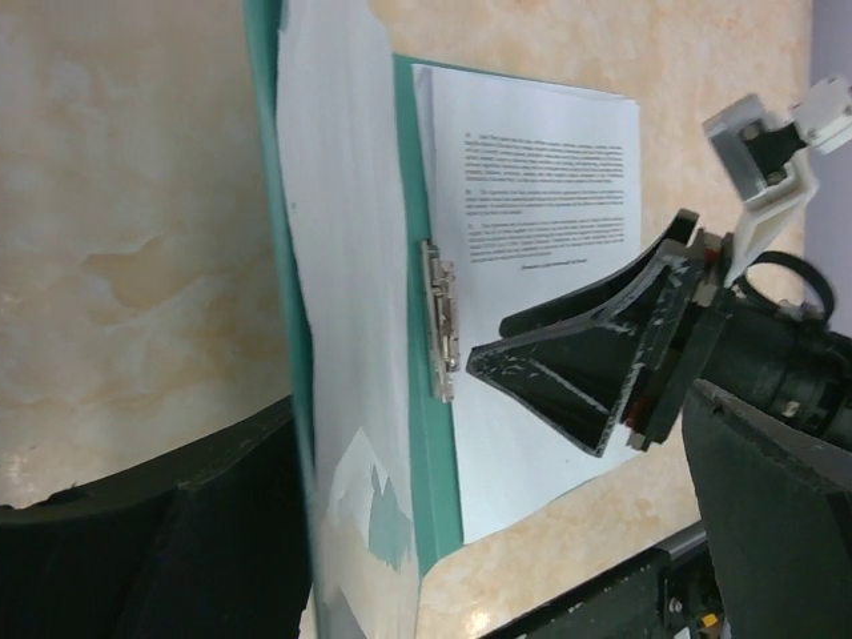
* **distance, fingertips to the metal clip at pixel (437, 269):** 216 millimeters
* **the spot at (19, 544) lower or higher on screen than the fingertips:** lower
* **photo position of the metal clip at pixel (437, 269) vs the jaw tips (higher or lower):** higher
